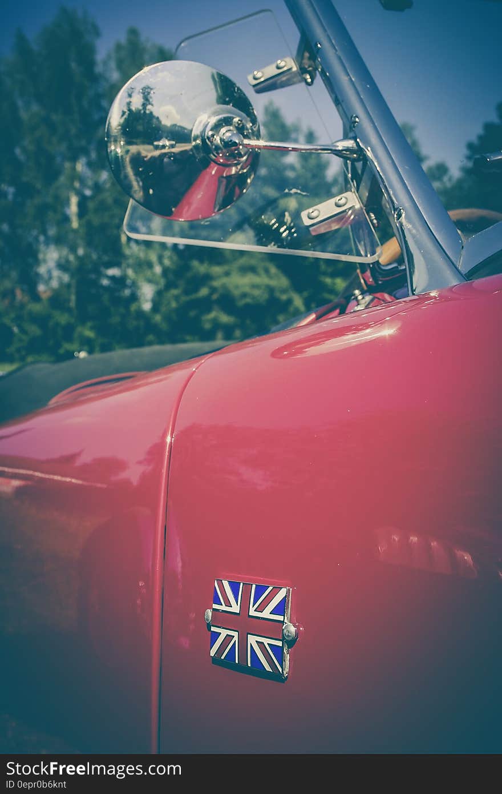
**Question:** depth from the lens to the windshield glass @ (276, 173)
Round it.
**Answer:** About 25 inches.

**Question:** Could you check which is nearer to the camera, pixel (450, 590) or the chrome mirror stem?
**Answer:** Pixel (450, 590).

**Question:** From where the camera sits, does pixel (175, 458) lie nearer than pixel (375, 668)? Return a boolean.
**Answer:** False

